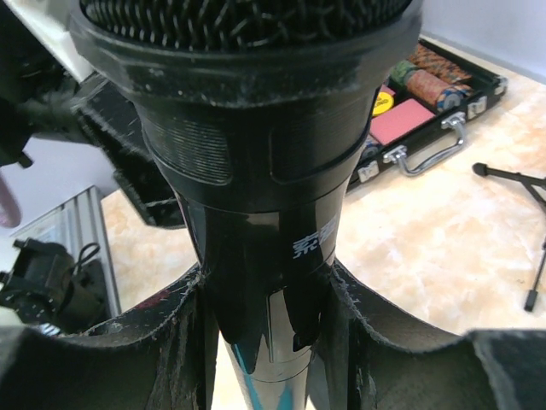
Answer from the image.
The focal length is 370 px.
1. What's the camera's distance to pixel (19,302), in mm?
It's about 436 mm away.
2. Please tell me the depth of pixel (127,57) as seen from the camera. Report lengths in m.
It's 0.053 m away.
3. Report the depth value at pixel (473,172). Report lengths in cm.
Pixel (473,172) sits about 48.1 cm away.
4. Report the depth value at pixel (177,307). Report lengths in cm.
Depth: 8.8 cm.
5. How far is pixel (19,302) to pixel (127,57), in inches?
It's about 19.4 in.
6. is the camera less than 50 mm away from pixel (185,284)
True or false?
false
